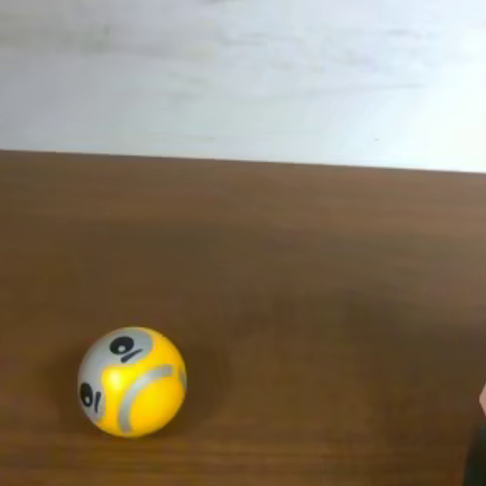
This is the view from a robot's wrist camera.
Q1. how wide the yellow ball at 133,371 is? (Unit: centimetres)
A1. 5.7

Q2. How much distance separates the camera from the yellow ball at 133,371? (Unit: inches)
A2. 10.8

